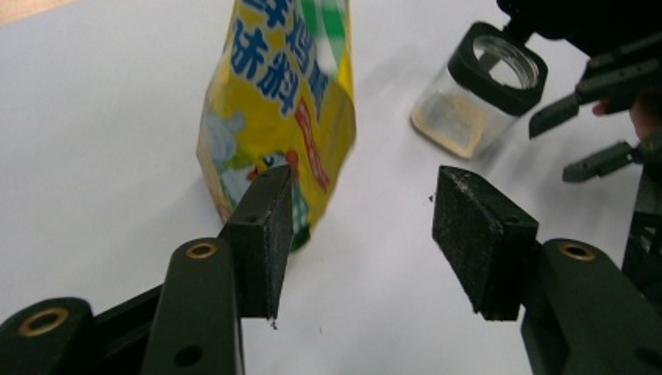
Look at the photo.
* **estimated depth of the jar (centimeters):** 26
* **camera depth of the pouch (centimeters):** 15
* **the pouch at pixel (x=272, y=117) → the jar at pixel (x=476, y=94) length (centimeters):** 18
* **the jar width across (centimeters):** 7
